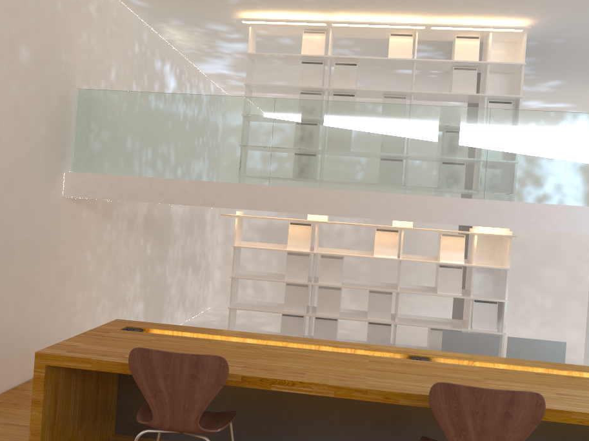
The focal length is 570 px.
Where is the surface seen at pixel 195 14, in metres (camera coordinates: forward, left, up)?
(6.16, 1.07, 2.23)

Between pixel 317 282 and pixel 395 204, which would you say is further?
pixel 317 282

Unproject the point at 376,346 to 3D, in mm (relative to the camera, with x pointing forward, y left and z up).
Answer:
(2872, -411, -632)

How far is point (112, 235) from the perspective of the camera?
243 inches

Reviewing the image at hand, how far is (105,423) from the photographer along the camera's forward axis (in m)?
2.94

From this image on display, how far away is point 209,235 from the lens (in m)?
9.96

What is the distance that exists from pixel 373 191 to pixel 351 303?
18.1ft

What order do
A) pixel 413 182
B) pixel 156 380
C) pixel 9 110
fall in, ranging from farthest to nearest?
pixel 413 182 → pixel 9 110 → pixel 156 380

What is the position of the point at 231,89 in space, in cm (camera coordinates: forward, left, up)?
(995, 110, 229)

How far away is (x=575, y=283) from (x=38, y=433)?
9.29 m

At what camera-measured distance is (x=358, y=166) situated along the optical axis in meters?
4.88

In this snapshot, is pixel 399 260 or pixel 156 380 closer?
pixel 156 380

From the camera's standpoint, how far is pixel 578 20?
5.51 metres

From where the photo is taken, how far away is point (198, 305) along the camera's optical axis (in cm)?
958

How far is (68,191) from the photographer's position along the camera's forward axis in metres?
5.10

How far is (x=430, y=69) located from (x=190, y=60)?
3653mm

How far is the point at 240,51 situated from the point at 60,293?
3929 millimetres

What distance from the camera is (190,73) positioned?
8.29m

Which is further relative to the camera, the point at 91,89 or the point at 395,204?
the point at 91,89

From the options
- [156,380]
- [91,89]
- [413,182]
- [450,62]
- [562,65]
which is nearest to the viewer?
[156,380]

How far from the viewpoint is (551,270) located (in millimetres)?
9674

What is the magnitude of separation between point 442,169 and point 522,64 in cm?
179

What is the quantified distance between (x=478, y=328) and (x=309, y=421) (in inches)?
135
